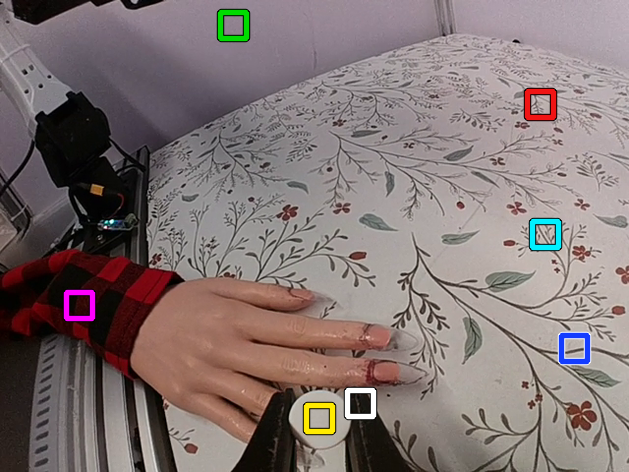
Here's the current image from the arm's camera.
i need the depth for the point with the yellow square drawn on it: 7.4 centimeters, roughly.
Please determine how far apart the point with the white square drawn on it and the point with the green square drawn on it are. 62.8 centimeters or so.
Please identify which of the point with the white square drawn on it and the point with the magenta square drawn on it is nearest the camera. The point with the white square drawn on it, by the look of it.
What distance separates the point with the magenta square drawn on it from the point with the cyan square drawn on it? Around 31.6 centimeters, point to point.
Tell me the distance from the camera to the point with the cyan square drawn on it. Looks like 18.4 centimeters.
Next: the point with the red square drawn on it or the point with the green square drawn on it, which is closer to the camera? Going with the point with the red square drawn on it.
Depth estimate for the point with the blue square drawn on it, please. Roughly 12.8 centimeters.
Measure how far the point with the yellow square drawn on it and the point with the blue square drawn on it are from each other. ~14.1 centimeters
